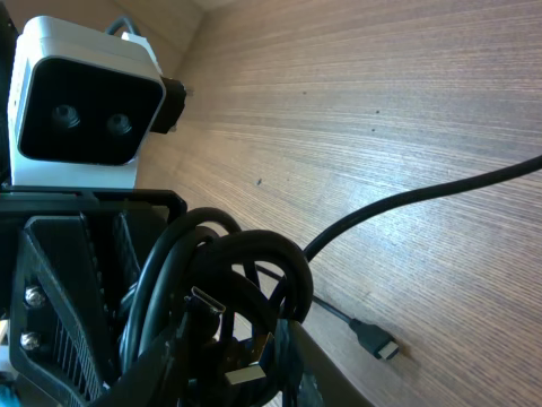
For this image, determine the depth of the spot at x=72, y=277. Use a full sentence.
The distance between the lens and the spot at x=72, y=277 is 113 mm.
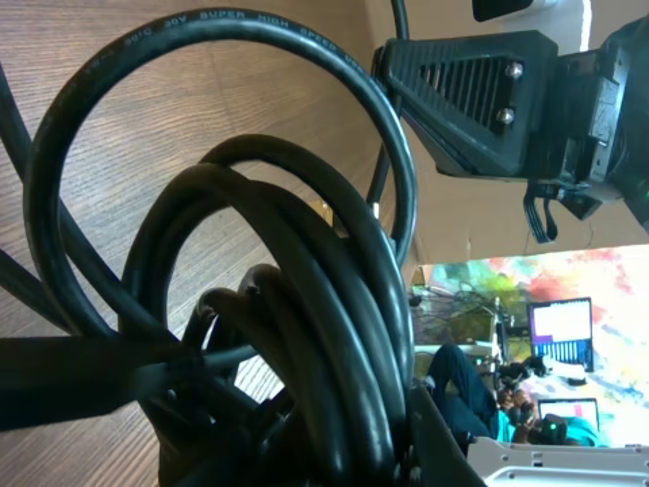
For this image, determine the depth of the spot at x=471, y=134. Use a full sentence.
The distance between the lens and the spot at x=471, y=134 is 193 mm.
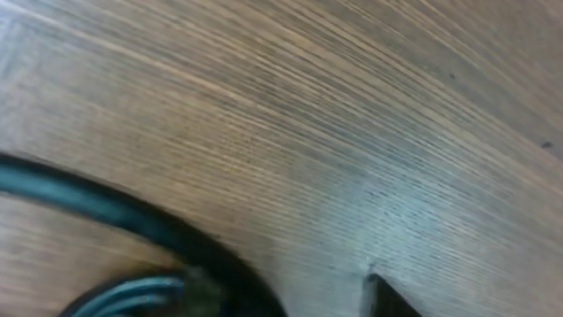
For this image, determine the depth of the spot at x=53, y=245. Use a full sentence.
The distance between the lens and the spot at x=53, y=245 is 132 mm.
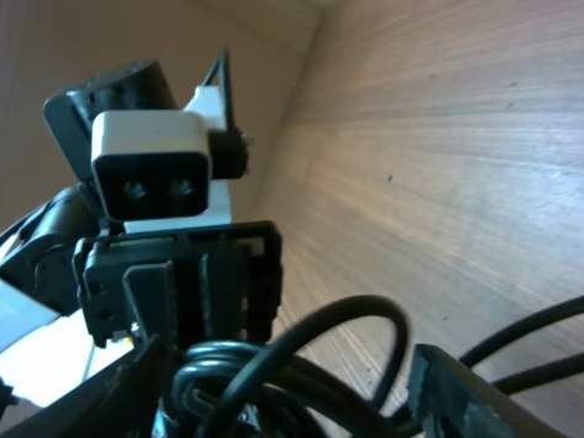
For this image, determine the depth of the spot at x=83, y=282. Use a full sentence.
The distance between the lens and the spot at x=83, y=282 is 182 mm.
